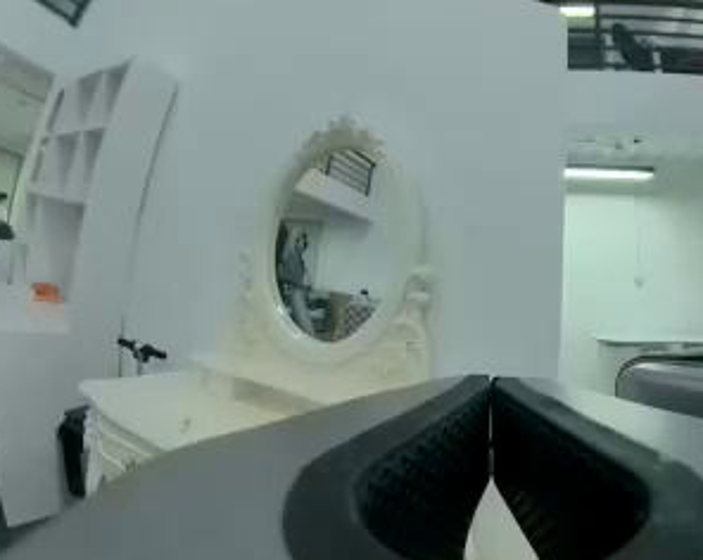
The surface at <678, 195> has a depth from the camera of 2658mm.
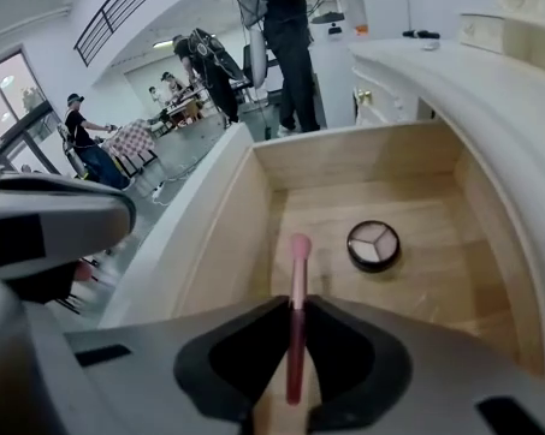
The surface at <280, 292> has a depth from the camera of 175mm.
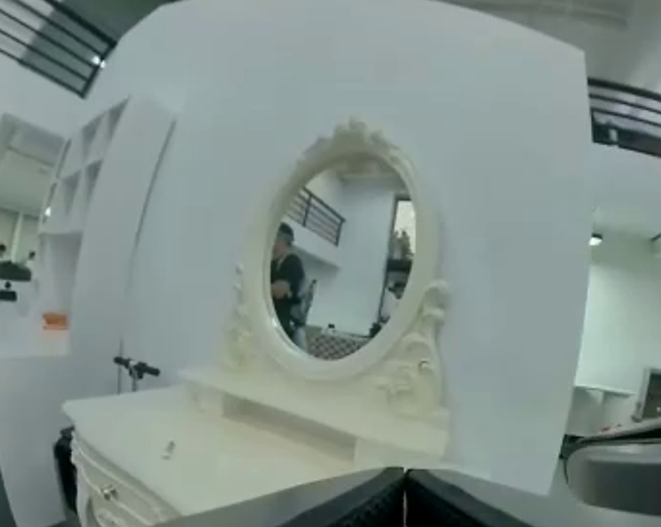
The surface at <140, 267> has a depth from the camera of 1232mm.
